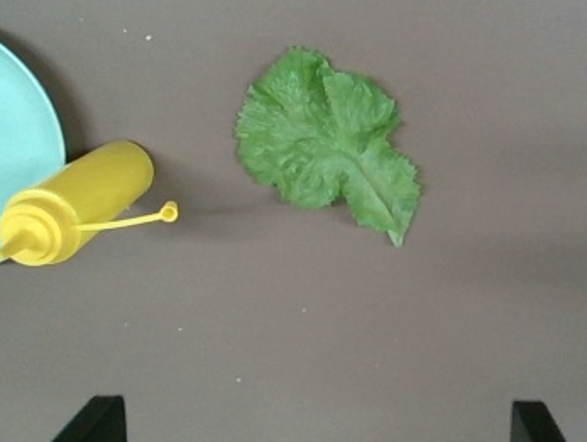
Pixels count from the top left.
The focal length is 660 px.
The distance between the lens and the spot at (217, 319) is 56.8 centimeters.
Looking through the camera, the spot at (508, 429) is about 57.3 centimeters away.
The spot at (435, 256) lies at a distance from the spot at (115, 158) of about 25.6 centimeters.
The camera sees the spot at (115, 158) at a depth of 47.9 centimeters.
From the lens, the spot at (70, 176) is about 42.7 centimeters away.
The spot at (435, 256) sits 52.7 centimeters from the camera.
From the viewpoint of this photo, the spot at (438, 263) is 52.9 centimeters away.
